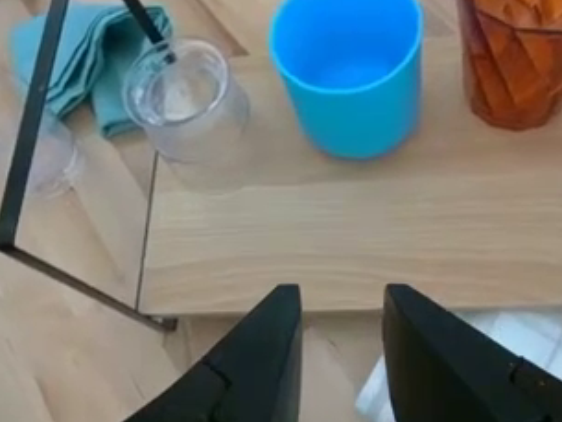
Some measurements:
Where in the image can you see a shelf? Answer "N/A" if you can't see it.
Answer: (483, 229)
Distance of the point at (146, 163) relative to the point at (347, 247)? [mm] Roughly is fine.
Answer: 197 millimetres
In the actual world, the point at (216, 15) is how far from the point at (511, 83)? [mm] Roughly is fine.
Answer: 294 millimetres
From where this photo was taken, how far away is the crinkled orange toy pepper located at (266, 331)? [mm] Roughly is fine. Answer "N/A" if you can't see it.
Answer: N/A
